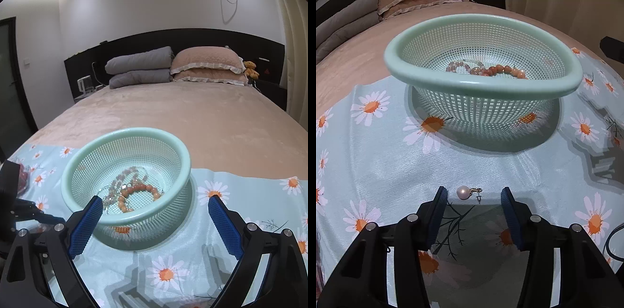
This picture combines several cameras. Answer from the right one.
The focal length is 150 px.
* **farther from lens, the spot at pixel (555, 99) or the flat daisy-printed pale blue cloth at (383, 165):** The spot at pixel (555, 99)
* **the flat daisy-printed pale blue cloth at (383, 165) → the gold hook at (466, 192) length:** 8.4 cm
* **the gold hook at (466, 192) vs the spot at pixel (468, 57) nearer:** The gold hook at (466, 192)
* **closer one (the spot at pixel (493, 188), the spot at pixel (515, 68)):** The spot at pixel (493, 188)
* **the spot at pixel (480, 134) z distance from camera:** 14.2 cm
